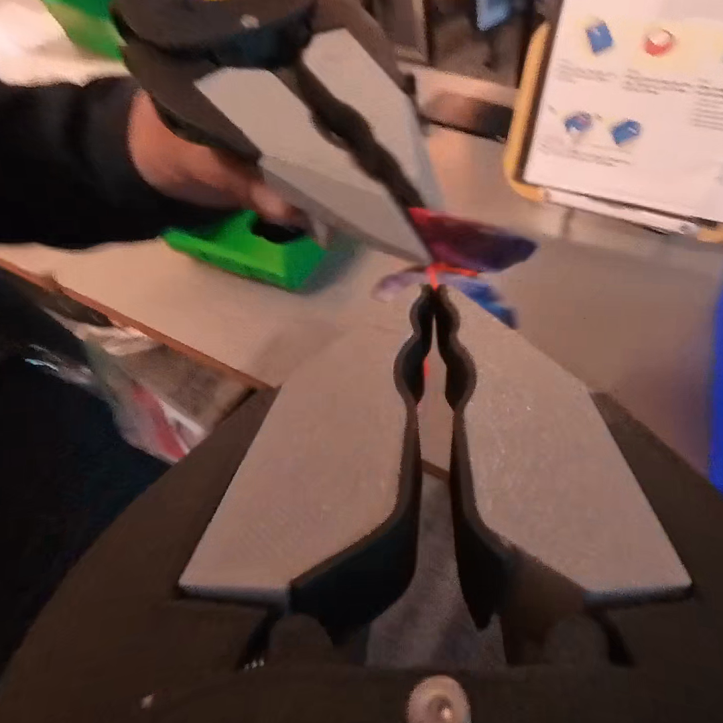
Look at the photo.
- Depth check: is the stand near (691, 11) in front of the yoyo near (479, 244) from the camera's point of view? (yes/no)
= No.
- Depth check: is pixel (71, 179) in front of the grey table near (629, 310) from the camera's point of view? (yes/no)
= Yes.
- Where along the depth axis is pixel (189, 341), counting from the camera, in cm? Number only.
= 73.5
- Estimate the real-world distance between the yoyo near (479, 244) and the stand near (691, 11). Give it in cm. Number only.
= 67.3
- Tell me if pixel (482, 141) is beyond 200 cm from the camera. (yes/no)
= No.
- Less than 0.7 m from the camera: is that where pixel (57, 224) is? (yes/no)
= Yes.
